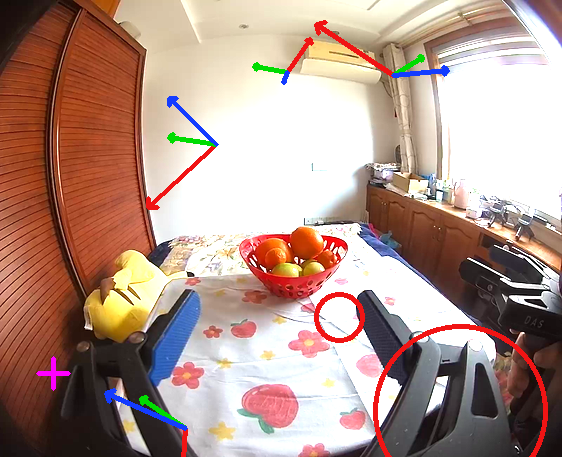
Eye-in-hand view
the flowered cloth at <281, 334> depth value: 1.2ft
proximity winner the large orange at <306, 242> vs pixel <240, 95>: the large orange at <306, 242>
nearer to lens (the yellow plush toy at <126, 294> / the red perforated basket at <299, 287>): the red perforated basket
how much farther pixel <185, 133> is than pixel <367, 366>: 5.3ft
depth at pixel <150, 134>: 5.9ft
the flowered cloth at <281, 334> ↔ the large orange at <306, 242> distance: 0.8ft
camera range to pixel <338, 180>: 7.4ft
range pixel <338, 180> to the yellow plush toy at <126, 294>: 7.2ft
